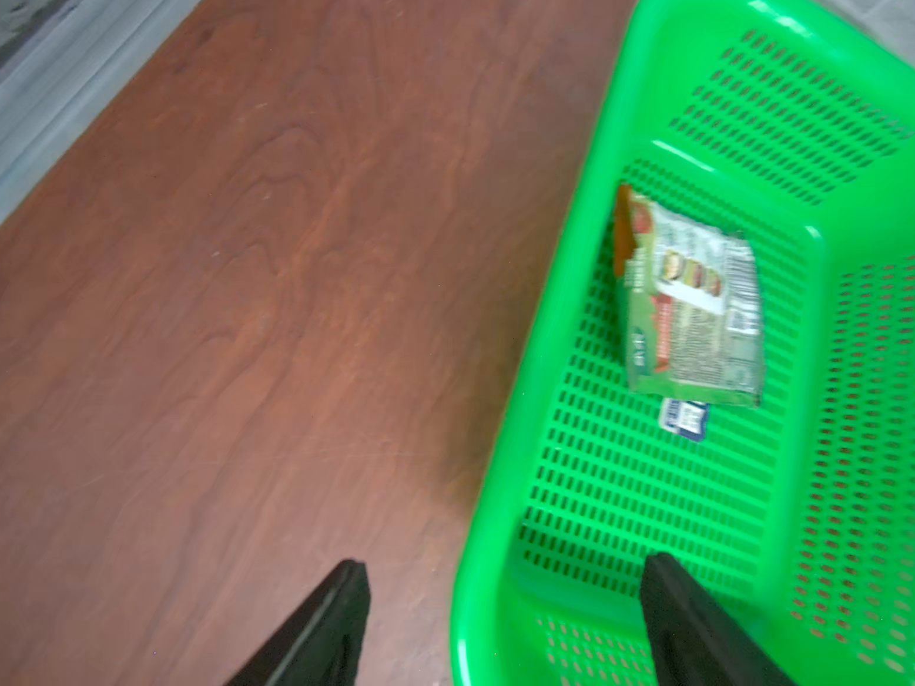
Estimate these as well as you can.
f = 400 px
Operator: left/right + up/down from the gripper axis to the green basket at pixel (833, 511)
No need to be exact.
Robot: 208 millimeters to the right, then 117 millimeters down.
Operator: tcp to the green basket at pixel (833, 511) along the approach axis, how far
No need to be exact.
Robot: About 118 millimeters.
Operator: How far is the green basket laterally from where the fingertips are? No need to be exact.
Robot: 208 millimeters to the right.
